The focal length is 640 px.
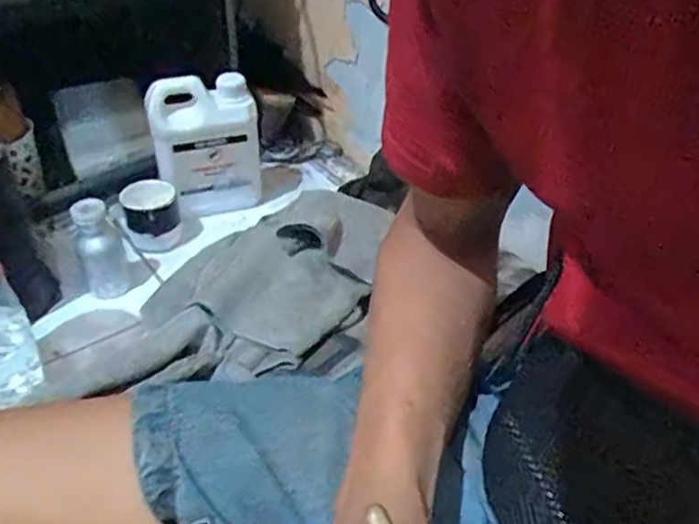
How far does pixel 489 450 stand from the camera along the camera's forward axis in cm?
37.1

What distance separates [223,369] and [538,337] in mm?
304

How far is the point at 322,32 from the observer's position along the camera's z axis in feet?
3.007

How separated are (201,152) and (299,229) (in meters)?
0.196

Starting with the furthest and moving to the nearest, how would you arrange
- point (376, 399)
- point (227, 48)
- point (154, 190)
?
point (227, 48) > point (154, 190) > point (376, 399)

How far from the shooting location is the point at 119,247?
2.332 ft

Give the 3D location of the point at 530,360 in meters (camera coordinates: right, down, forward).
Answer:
(0.111, 0.060, 0.395)

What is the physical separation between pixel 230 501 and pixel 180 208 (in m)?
0.499

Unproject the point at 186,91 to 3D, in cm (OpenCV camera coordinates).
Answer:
(-19.6, -20.5, 77.3)

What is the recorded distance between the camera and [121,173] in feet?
2.821

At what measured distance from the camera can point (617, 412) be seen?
0.372 metres

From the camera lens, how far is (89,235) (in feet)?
2.176

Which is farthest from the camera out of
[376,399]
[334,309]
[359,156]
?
[359,156]

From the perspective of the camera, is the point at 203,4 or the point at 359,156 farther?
the point at 359,156

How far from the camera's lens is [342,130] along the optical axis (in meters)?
0.947

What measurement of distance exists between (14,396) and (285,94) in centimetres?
55.7

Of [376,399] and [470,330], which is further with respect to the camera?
[470,330]

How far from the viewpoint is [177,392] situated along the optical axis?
0.415 m

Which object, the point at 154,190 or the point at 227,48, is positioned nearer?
the point at 154,190

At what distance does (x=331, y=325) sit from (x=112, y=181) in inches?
15.55

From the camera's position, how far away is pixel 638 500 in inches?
13.85

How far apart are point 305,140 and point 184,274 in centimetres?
35.8

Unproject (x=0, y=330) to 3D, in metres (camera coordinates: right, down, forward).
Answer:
(-0.326, 0.064, 0.601)
